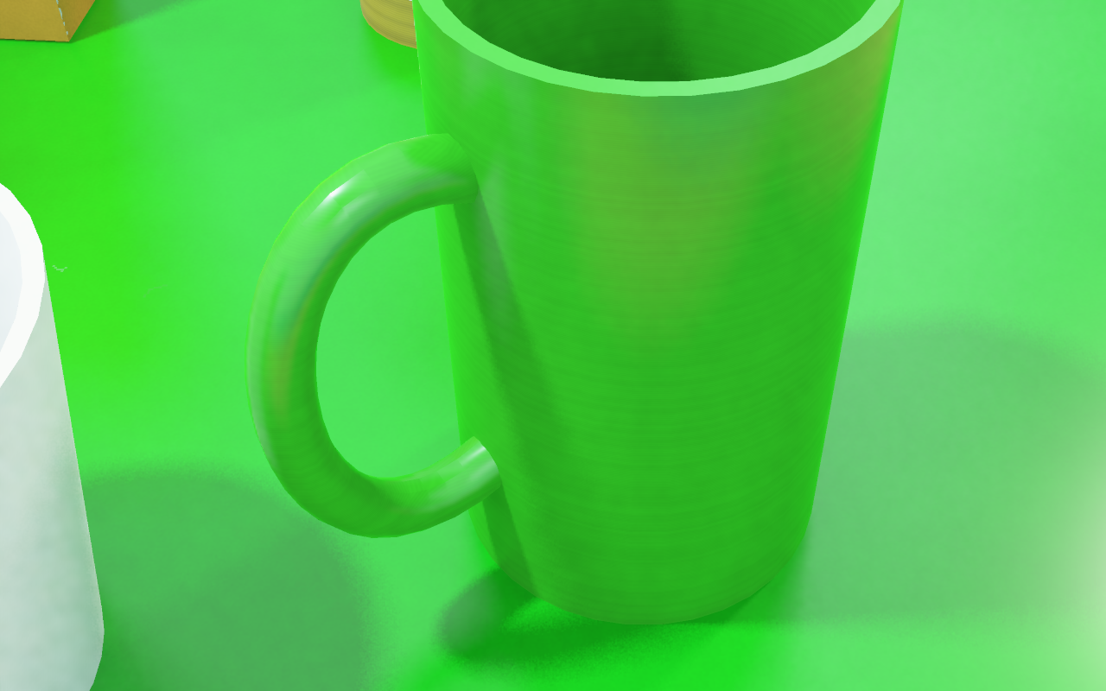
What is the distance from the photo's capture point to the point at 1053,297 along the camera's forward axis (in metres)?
0.303

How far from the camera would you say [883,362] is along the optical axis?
0.290 m

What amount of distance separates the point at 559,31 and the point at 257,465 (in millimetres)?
107

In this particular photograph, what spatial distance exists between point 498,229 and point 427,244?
13.1 cm

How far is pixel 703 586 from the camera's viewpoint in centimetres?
24.0

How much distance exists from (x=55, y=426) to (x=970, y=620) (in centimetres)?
15.8

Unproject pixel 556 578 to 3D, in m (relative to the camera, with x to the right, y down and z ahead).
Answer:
(0.001, 0.041, 0.243)

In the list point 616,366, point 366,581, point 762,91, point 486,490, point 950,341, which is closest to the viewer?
point 762,91

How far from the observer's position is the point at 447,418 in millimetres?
282

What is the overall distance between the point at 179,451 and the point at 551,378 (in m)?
0.105

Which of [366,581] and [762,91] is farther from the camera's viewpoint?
[366,581]

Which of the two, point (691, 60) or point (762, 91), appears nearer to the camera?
point (762, 91)

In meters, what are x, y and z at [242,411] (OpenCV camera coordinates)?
(-0.064, 0.014, 0.285)

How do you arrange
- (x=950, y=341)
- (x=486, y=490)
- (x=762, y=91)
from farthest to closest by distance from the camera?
(x=950, y=341) → (x=486, y=490) → (x=762, y=91)

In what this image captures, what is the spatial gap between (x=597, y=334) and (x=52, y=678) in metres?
0.106

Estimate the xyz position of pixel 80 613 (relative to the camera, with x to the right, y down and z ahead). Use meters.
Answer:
(-0.078, 0.044, 0.226)

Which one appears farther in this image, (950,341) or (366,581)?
(950,341)

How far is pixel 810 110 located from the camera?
17.3 cm

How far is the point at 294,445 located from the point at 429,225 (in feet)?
0.436

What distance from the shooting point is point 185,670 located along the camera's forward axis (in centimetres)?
24.2

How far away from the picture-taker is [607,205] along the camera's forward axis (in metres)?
0.178

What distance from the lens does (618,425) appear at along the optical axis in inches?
8.21

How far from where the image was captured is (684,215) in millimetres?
178
